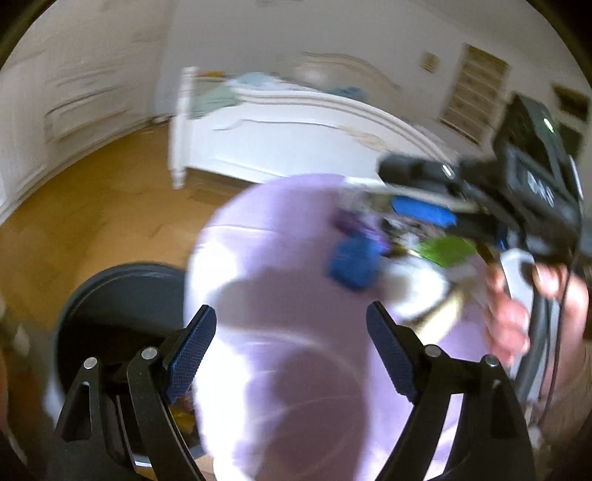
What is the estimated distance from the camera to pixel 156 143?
1605mm

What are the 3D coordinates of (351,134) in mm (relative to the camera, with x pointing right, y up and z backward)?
(282, 526, -951)

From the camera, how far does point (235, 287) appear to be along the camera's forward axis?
18.1 cm

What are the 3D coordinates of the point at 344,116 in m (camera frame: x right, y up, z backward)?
(0.245, 0.593, -0.900)

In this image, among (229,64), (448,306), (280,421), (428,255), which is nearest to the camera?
(280,421)

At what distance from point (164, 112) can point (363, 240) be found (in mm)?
2875

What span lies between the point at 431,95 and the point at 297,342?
3426 mm

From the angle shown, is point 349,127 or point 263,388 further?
point 349,127

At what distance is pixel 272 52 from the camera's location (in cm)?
215.9

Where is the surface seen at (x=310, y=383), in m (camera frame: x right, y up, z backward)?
(0.014, -0.095, -0.139)

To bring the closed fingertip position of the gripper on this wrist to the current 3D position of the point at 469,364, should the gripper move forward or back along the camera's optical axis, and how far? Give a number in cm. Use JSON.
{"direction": "back", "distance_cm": 7.4}

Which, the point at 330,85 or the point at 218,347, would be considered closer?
the point at 218,347

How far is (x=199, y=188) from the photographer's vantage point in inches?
49.67

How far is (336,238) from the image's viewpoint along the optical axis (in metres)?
0.29

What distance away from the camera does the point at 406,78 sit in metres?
2.10

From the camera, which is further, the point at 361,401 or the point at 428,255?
the point at 428,255

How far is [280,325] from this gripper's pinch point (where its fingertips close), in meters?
0.05

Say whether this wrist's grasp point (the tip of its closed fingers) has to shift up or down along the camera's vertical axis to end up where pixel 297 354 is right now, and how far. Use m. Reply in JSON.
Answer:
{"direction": "down", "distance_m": 0.043}

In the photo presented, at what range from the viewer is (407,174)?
0.10 m

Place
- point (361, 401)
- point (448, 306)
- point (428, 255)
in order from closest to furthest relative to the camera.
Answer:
point (361, 401) → point (448, 306) → point (428, 255)

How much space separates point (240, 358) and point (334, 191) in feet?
1.03

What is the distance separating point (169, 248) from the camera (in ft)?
2.89

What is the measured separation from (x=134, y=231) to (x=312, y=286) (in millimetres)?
1015

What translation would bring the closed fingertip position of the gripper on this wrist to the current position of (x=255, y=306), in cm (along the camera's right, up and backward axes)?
(-2.7, -1.2, -4.3)

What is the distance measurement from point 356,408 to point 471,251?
320mm

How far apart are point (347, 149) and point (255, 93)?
508 millimetres

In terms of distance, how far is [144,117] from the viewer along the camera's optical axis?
5.976 feet
